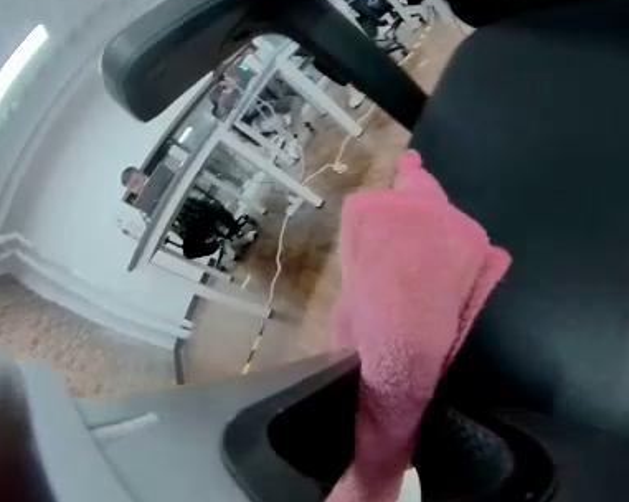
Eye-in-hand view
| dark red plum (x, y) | not in view |
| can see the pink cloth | yes |
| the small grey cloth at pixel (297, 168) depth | not found |
